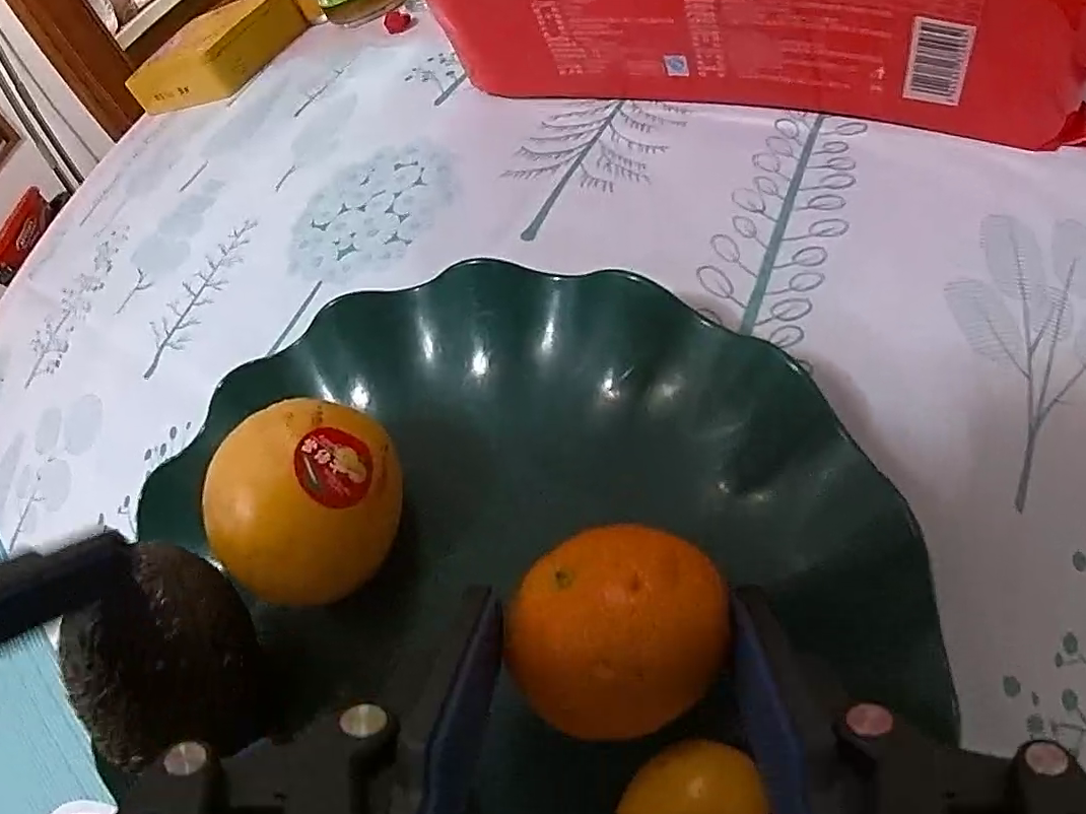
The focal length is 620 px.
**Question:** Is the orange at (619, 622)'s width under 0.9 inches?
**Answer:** No.

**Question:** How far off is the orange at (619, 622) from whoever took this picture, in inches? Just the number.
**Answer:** 4.1

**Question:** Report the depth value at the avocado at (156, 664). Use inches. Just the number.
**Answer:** 4.2

